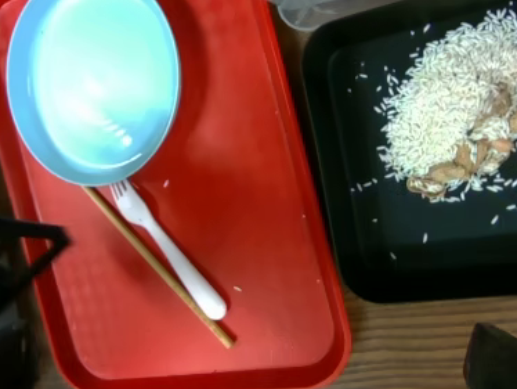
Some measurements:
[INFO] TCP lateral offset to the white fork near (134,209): Left 4 in.
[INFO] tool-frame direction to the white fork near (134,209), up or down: Down.
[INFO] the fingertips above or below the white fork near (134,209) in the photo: Below.
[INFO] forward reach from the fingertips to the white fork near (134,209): 11 in.
